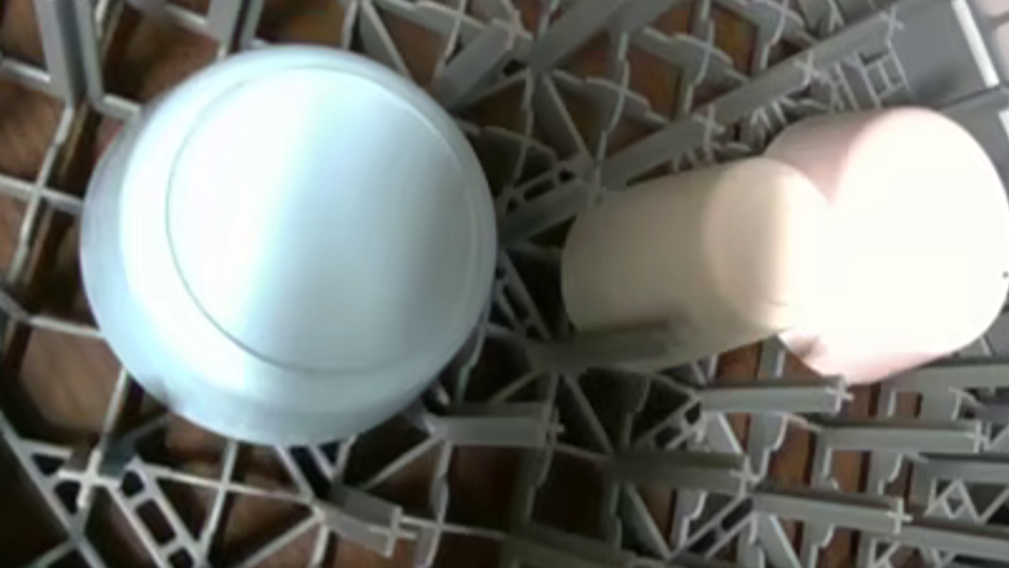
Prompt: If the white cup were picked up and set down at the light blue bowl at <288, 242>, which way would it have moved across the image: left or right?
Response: Left

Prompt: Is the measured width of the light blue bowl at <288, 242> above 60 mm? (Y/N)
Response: Y

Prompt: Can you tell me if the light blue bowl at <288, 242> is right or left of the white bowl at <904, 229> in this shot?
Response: Left

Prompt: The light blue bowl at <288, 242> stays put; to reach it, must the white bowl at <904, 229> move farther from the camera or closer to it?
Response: Closer

